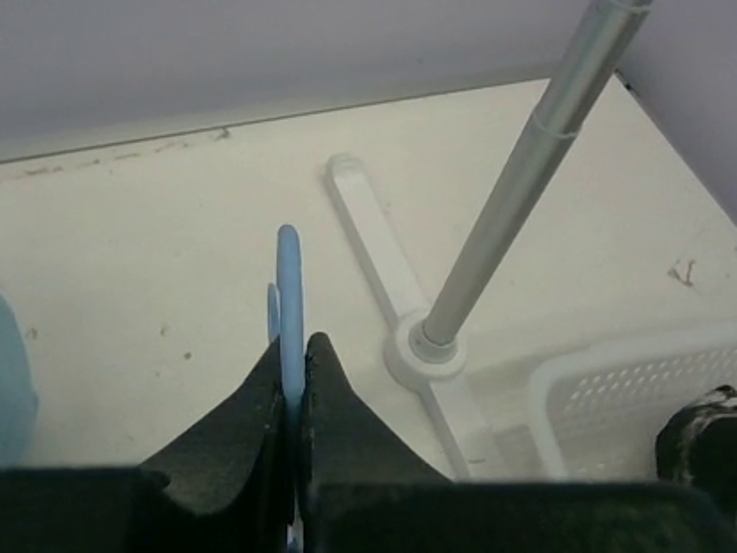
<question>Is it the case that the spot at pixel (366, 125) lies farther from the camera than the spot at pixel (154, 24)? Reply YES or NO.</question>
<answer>YES.</answer>
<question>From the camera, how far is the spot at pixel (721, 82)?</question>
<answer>28.4 inches.</answer>
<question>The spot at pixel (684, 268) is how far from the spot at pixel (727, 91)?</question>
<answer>Around 8.3 inches.</answer>
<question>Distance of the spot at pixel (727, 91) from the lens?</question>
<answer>28.3 inches from the camera.</answer>
